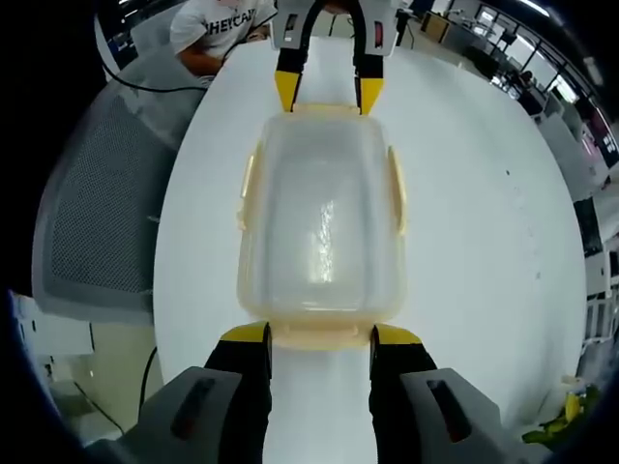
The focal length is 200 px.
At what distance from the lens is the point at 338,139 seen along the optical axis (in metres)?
0.214

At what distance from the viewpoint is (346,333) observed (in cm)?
10.9

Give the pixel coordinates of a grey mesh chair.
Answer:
(92, 222)

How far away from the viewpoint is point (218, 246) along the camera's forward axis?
0.662 ft

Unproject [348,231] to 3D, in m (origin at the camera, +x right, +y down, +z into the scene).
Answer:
(0.030, -0.004, 0.190)

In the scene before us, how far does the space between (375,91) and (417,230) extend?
0.153m

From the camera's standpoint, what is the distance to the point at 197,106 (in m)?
0.282

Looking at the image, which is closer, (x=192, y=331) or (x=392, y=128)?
(x=192, y=331)

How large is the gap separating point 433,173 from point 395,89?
0.660 ft

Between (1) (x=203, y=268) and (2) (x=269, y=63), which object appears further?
(2) (x=269, y=63)

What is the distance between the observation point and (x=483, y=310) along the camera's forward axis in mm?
185

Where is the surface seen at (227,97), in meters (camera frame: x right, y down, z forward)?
(-0.158, -0.245, 0.278)

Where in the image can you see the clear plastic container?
(321,228)

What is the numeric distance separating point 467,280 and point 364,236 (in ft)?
0.490

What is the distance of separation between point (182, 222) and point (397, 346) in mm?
247

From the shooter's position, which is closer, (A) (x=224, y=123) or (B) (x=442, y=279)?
(B) (x=442, y=279)

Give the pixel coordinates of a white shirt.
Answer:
[218, 29]

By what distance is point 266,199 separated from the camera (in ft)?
0.652

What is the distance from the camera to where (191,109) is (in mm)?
282

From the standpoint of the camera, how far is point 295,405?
155 mm
